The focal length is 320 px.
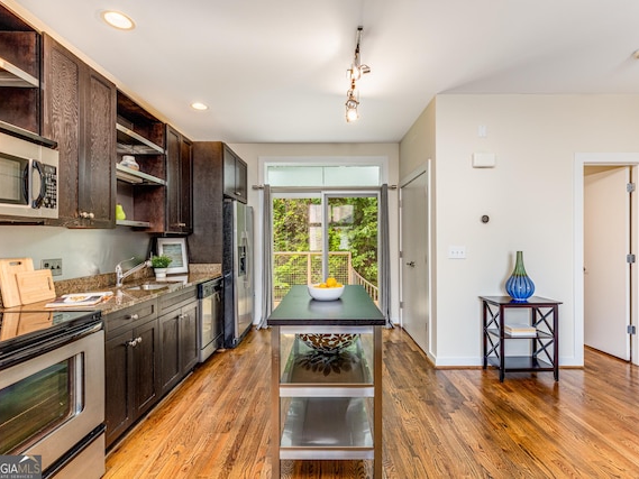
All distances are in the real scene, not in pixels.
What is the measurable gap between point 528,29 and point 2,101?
3.26 meters

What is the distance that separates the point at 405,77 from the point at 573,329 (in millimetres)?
2953

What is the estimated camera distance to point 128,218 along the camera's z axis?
10.6 ft

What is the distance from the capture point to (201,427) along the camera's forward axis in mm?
2217

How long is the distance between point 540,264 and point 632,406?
1306mm

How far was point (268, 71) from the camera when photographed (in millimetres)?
2739

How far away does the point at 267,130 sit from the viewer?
4.27 metres

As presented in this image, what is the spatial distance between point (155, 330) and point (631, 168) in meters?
4.72

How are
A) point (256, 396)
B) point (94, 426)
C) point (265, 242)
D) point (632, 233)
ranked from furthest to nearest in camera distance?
point (265, 242)
point (632, 233)
point (256, 396)
point (94, 426)

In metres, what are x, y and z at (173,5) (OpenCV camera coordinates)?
(-0.87, -1.41, 1.95)

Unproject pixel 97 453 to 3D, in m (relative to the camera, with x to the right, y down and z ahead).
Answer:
(-1.16, 1.12, 1.72)

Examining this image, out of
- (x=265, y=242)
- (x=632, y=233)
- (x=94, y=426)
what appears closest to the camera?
(x=94, y=426)

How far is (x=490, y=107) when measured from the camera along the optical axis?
3.19 metres

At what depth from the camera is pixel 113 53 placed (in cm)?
249

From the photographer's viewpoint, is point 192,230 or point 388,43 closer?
point 388,43

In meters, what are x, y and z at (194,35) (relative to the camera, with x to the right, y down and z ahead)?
(-0.86, -1.42, 2.25)

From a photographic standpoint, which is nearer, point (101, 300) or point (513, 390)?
point (101, 300)

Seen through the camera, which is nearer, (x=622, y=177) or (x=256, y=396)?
(x=256, y=396)

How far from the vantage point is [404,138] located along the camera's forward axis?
4496 mm

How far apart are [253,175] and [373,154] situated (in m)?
1.86

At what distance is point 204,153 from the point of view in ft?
12.4

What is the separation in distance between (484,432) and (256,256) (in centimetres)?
362

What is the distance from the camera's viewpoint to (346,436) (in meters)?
1.75
